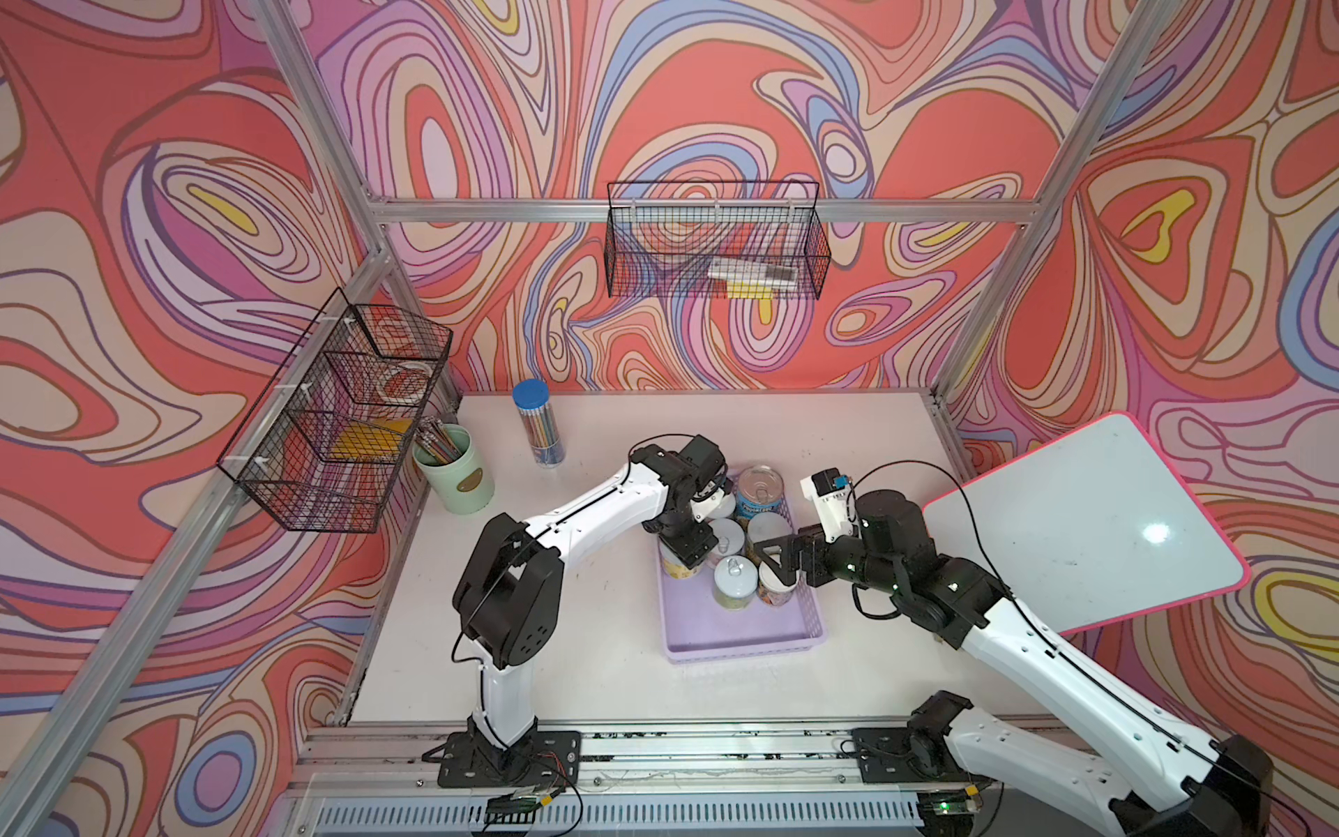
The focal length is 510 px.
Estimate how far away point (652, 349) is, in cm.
118.4
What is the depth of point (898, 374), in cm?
124.5
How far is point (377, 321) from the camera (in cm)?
95.3
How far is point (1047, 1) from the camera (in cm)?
71.3
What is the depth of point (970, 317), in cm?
110.5
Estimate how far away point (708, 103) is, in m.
0.813
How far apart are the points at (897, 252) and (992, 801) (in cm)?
92.3
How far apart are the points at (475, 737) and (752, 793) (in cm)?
39.8
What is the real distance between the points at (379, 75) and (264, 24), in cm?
13.4
